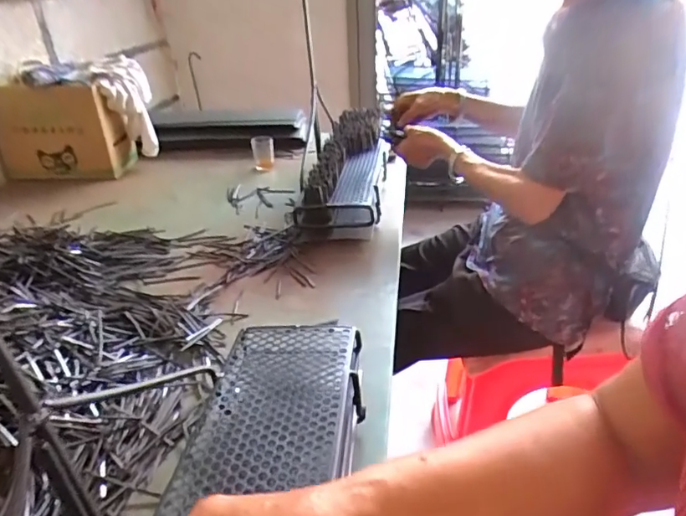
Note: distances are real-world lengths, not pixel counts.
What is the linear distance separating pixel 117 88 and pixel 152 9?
3.809 feet

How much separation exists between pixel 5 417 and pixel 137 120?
1055 millimetres

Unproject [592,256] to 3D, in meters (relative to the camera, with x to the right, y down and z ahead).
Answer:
(0.393, -0.002, 0.820)

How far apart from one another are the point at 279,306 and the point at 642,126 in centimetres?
58.5

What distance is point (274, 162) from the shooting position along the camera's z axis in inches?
56.76

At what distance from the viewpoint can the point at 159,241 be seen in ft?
3.46

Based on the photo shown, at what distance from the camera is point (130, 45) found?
2394 millimetres

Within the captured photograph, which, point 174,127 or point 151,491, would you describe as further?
point 174,127

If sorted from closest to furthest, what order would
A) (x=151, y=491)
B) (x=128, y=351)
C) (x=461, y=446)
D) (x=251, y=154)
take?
(x=461, y=446)
(x=151, y=491)
(x=128, y=351)
(x=251, y=154)

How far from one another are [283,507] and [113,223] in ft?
3.54

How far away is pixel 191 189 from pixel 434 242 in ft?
2.05

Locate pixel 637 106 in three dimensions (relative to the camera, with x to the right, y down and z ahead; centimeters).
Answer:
(38.0, -19.4, 67.0)

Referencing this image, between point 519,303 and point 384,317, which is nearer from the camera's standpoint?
point 384,317

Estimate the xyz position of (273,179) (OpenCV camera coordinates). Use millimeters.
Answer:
(-198, -222, 1479)

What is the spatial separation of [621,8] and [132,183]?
1145 millimetres

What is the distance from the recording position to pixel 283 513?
276mm

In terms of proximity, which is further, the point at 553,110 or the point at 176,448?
the point at 553,110

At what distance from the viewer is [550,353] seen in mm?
935

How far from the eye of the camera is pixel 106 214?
4.027 ft

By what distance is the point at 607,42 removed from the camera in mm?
673

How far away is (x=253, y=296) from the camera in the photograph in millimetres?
874

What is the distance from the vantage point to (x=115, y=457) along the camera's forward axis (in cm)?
56.9

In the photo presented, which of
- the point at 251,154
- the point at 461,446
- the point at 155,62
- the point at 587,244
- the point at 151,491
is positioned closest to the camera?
the point at 461,446
